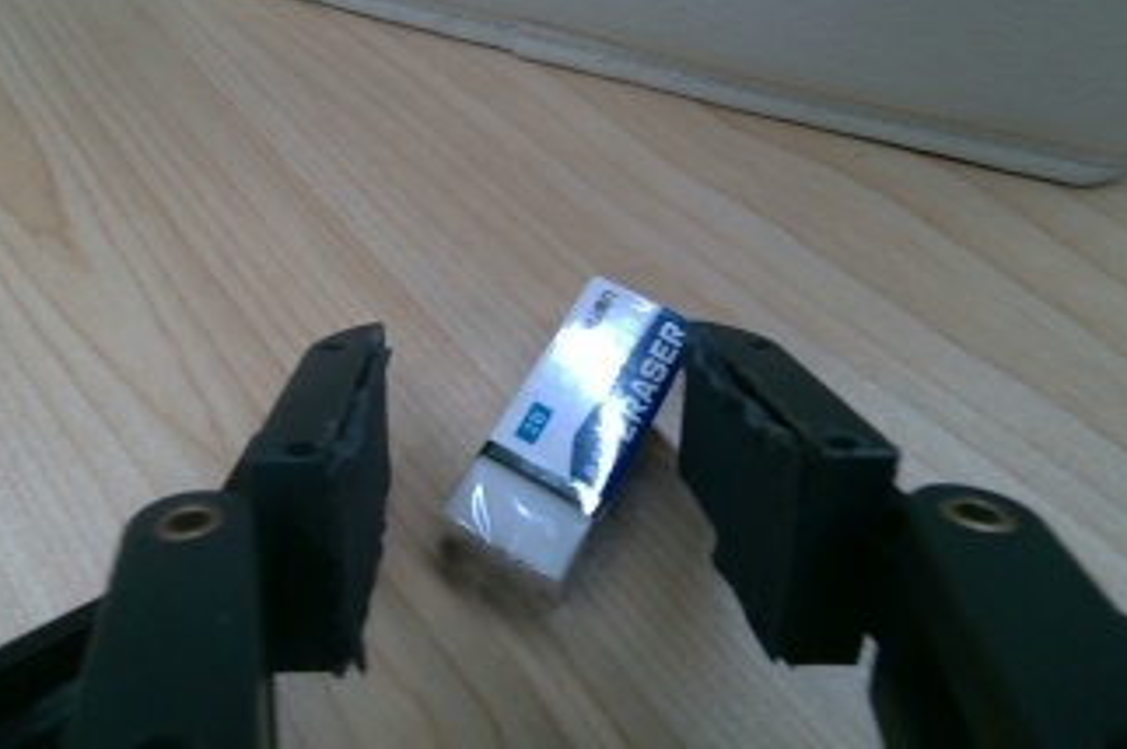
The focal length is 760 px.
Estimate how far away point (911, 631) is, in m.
0.062
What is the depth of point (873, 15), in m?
0.125
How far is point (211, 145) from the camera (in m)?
0.140
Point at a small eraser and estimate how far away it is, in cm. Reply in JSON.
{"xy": [544, 477], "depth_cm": 9.7}
